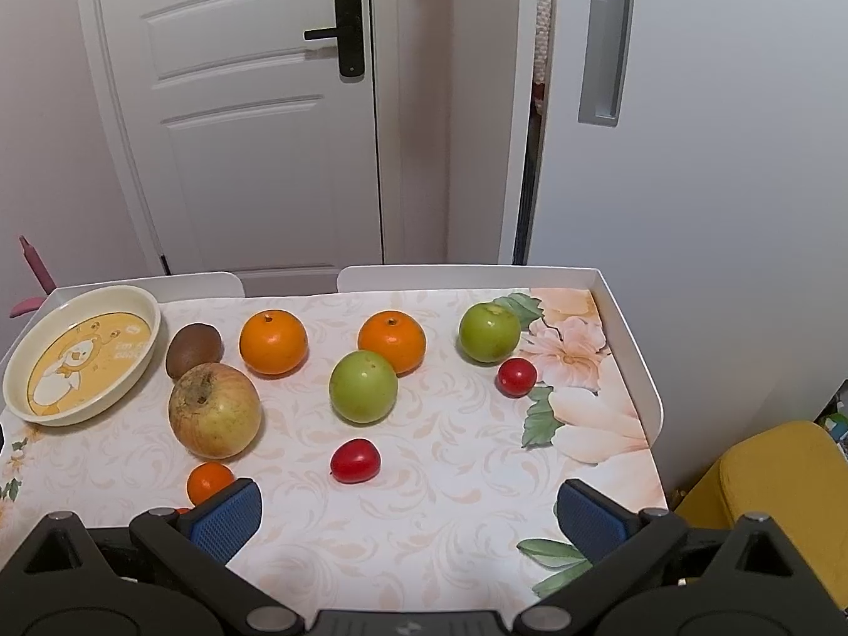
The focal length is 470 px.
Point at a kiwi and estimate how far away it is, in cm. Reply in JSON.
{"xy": [197, 345], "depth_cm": 40.2}
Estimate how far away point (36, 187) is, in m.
0.825
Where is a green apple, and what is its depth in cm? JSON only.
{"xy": [363, 379], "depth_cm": 35.1}
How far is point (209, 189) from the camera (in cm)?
126.7
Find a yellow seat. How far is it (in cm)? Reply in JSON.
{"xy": [788, 472], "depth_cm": 66.6}
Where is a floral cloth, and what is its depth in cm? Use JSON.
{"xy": [475, 463], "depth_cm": 34.9}
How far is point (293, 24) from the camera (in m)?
0.920
